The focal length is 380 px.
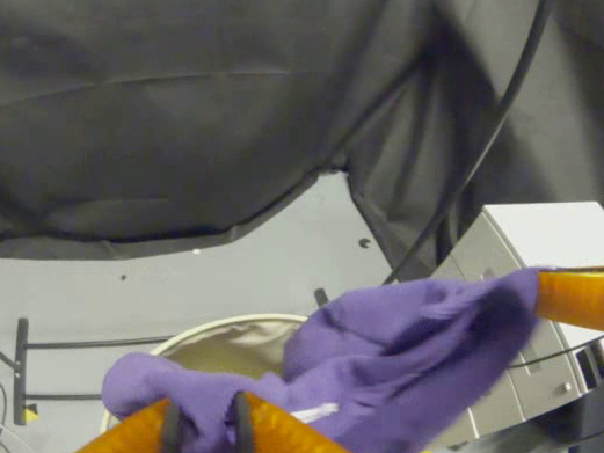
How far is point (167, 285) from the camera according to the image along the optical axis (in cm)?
89.9

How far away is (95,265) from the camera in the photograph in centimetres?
86.6

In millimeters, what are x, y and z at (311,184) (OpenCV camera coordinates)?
(35, -163, 1286)

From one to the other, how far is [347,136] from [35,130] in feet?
3.157

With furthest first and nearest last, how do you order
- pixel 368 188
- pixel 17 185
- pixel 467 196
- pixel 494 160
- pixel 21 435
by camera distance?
pixel 368 188 → pixel 467 196 → pixel 494 160 → pixel 17 185 → pixel 21 435

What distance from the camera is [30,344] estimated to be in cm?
64.4

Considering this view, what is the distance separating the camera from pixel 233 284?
968 millimetres

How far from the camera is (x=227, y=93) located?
0.857 m

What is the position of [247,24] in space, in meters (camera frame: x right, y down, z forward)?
(-0.098, -0.547, 0.762)

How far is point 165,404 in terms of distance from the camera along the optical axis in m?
0.123

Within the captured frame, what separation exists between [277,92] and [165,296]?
67.7cm

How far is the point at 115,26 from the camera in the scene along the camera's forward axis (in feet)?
1.998

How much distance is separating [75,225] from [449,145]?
46.27 inches

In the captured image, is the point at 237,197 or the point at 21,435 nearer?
the point at 21,435

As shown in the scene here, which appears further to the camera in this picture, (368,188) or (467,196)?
(368,188)

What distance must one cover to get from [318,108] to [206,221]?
0.512 m

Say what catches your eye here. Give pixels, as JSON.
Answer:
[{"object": "laundry hamper", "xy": [232, 338]}, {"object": "purple garment", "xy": [381, 362]}]

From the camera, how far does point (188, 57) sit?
745 mm
